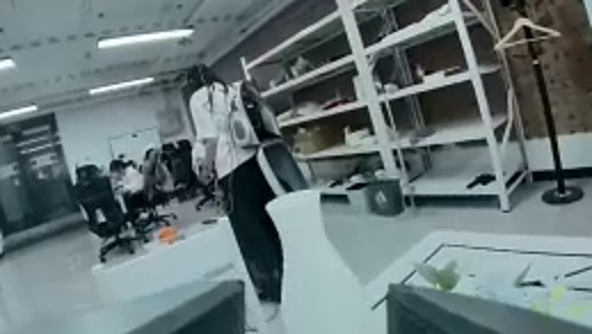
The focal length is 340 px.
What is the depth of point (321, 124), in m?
3.952
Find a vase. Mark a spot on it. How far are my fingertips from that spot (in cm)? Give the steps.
Where the fingertips would meet: at (294, 281), depth ≈ 10.7 cm
Vase: at (328, 325), depth ≈ 33.9 cm
Forward = object depth − fingertip depth = 33.9 − 10.7 = 23.2 cm
Right of the fingertips ≈ 2.0 cm
Down from the fingertips ≈ 17.1 cm
Distance = √(forward² + right² + down²) = √(23.2² + 2.0² + 17.1²) = 28.9 cm
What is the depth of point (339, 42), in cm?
383.8
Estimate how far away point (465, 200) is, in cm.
268.4
